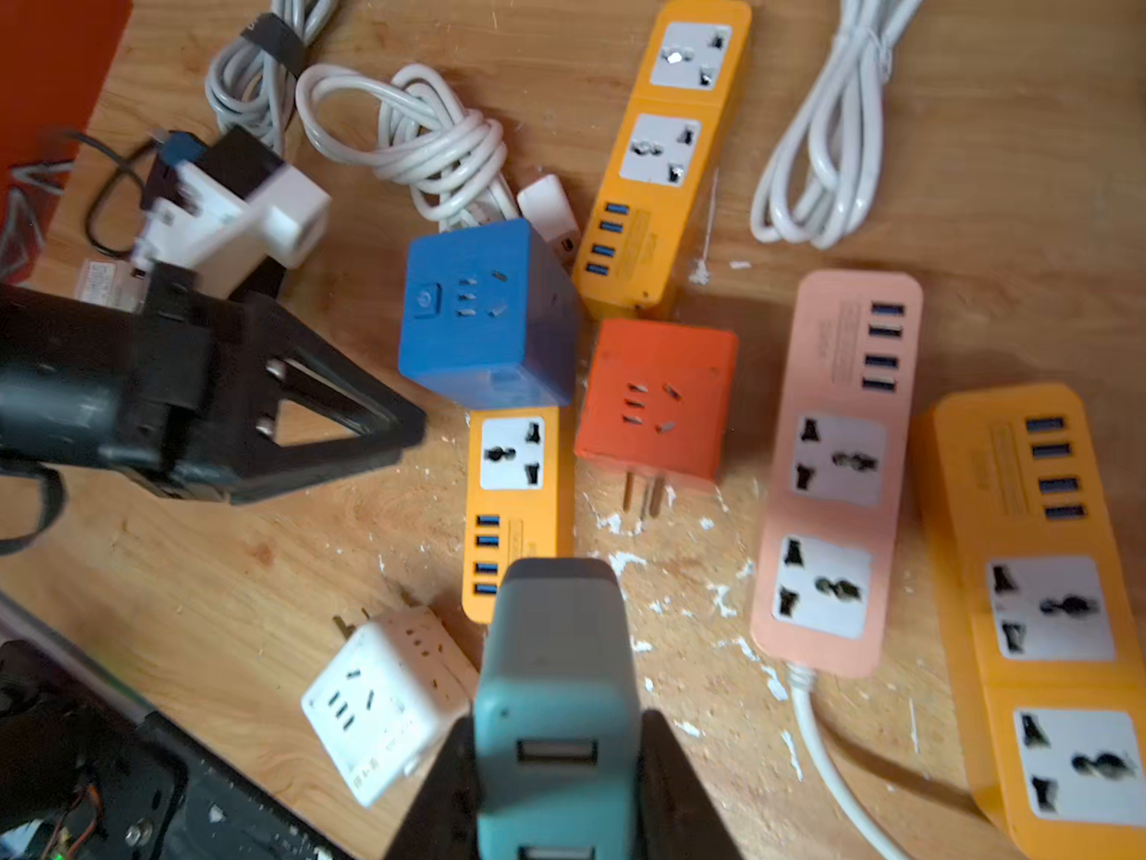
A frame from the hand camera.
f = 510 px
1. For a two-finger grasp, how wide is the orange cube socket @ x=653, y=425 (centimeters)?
approx. 5.8 centimetres
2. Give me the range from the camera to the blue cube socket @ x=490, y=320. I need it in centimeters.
approx. 20.6 centimetres
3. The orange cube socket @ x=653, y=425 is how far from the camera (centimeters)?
approx. 21.3 centimetres
